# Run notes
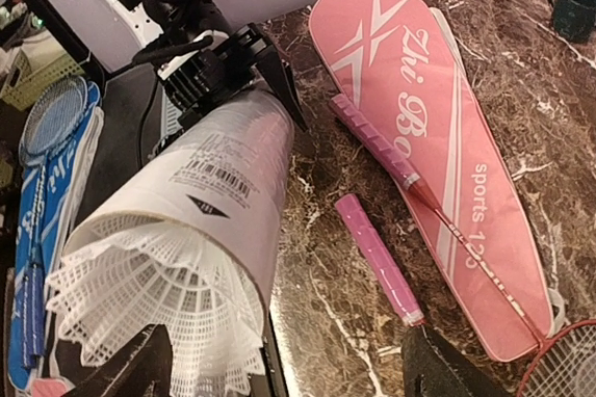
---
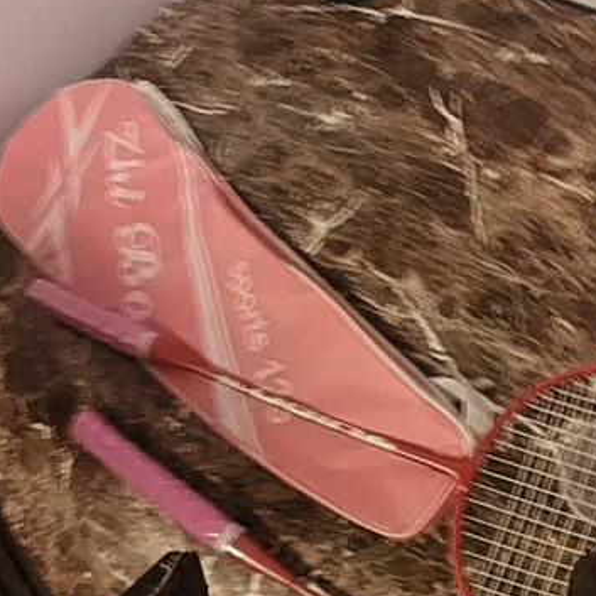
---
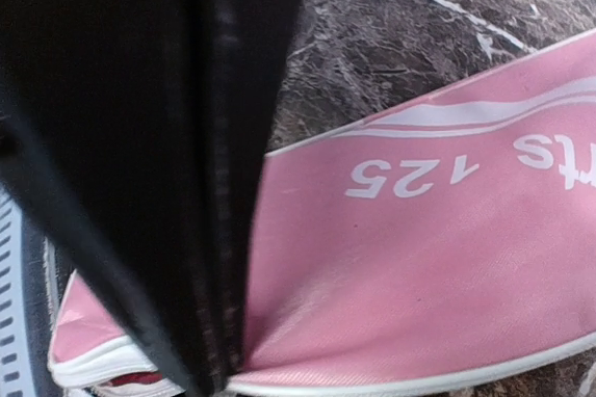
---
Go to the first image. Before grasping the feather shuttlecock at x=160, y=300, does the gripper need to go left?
yes

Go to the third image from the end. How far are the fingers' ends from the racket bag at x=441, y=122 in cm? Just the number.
42.8

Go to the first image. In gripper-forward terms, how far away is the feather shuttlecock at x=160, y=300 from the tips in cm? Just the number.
1.8

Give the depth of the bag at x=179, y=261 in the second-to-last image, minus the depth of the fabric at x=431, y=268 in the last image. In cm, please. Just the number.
37.5

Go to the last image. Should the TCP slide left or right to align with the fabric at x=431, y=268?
right

